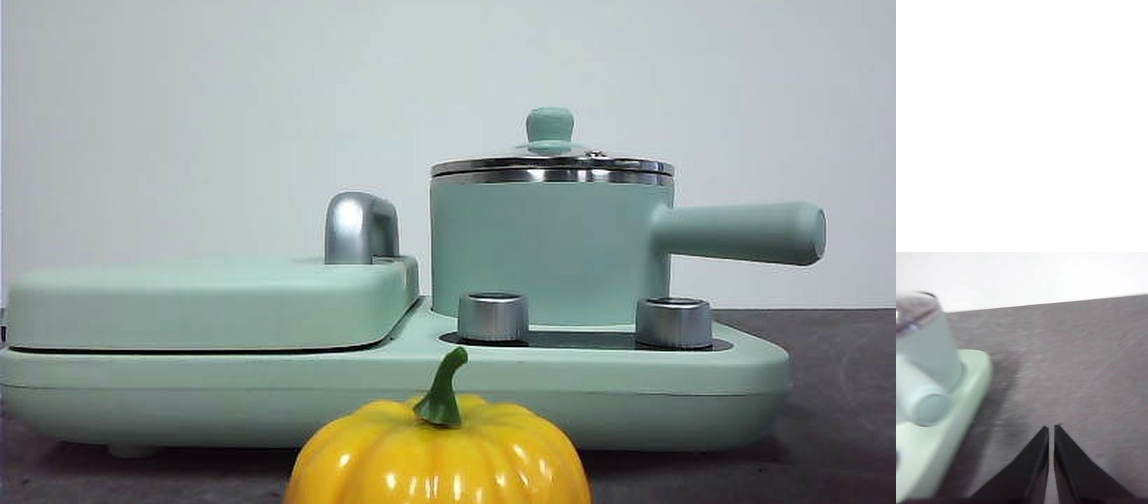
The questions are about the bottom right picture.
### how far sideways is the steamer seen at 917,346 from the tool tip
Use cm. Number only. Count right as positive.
-12.7

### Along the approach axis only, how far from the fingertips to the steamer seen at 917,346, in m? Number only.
0.118

